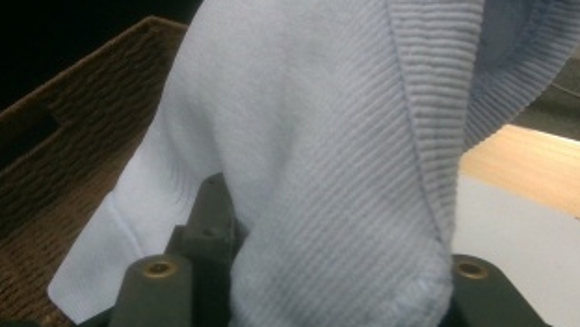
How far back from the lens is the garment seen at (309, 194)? 6.7 centimetres
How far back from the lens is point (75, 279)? 16.9 centimetres
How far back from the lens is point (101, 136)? 45.0 centimetres
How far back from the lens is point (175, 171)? 14.0 centimetres
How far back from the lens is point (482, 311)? 6.6 centimetres
